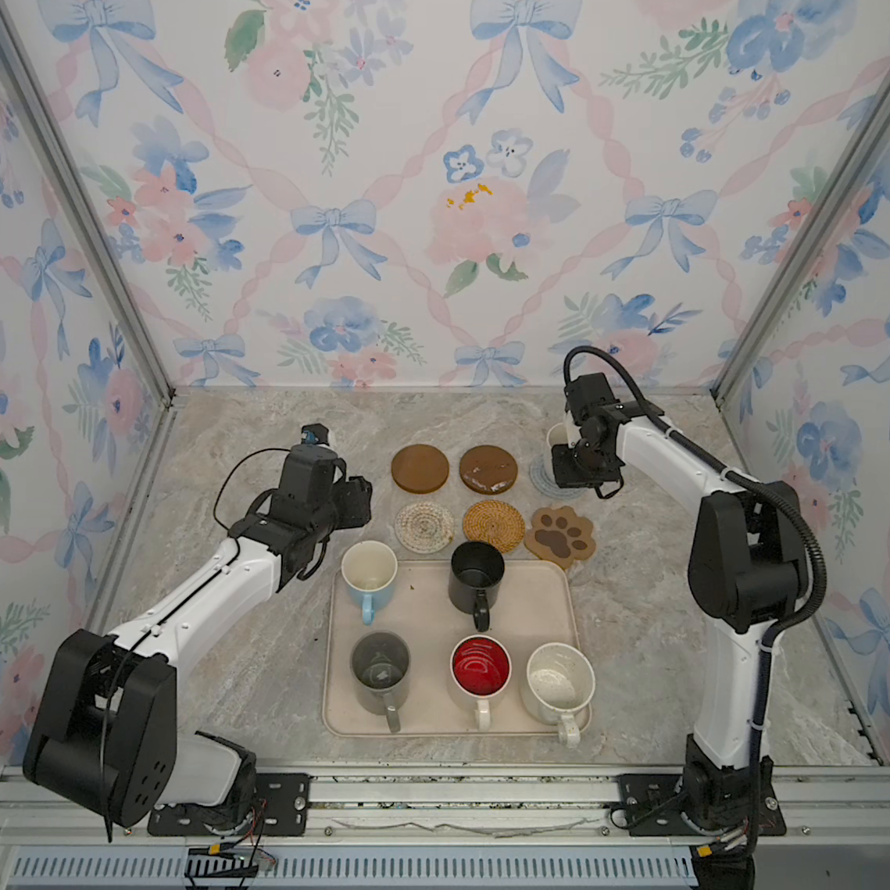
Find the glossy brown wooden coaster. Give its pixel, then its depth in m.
(487, 470), 1.096 m
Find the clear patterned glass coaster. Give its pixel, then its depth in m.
(424, 527), 1.014 m
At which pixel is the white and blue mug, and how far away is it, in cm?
(369, 568), 87.9 cm
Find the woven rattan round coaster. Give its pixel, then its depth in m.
(498, 523), 1.027 m
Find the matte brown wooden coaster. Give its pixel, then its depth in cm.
(419, 467), 110.3 cm
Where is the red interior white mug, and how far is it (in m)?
(481, 665), 0.853 m
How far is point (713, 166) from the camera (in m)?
0.906
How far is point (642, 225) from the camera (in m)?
0.985
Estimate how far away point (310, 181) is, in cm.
93.2
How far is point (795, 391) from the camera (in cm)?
104.2
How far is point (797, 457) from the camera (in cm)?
103.5
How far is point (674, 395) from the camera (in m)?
1.228
